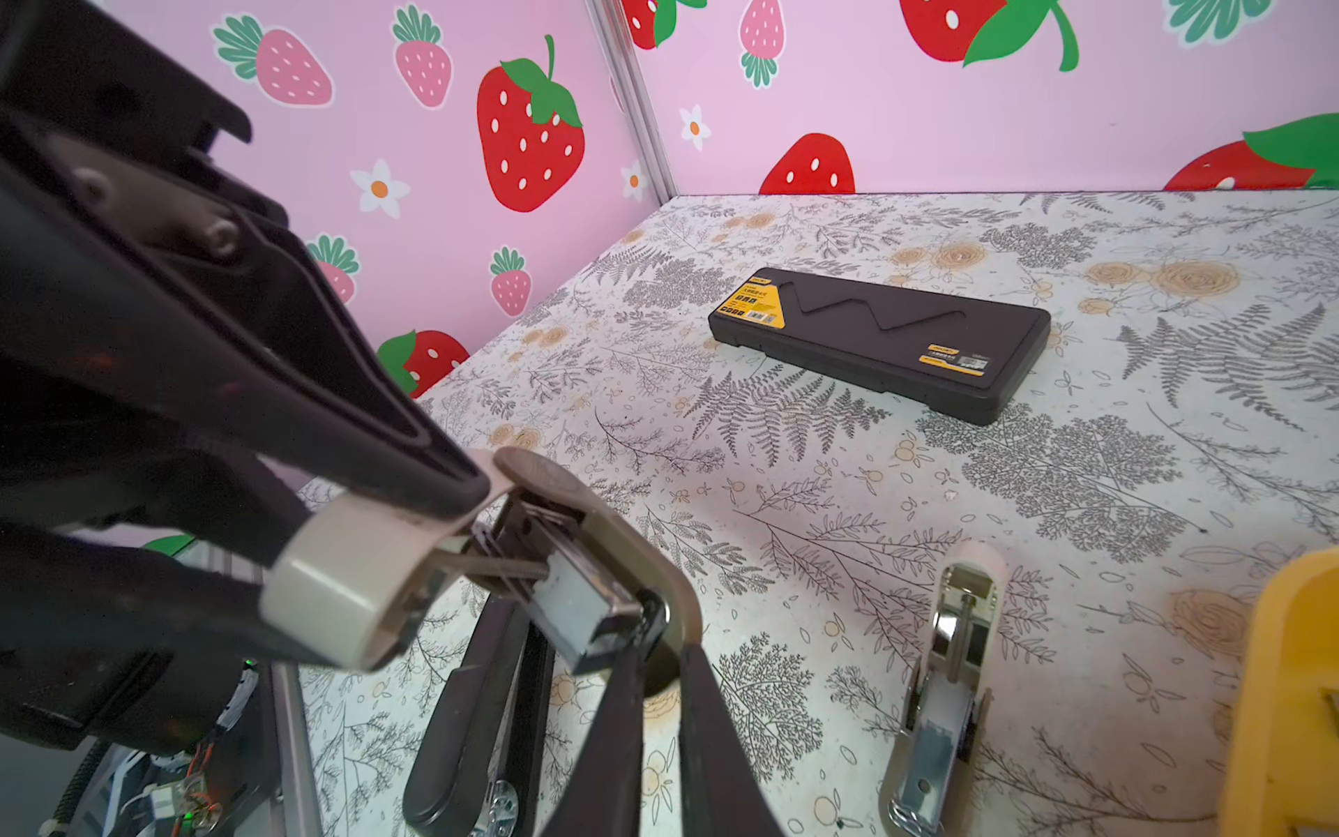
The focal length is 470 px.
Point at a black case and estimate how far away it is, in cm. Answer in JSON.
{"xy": [946, 350], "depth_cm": 31.4}
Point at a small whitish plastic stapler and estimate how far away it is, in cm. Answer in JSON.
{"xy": [923, 794], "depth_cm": 17.8}
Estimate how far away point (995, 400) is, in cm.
28.0
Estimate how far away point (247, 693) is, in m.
0.343
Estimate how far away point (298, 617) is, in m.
0.065
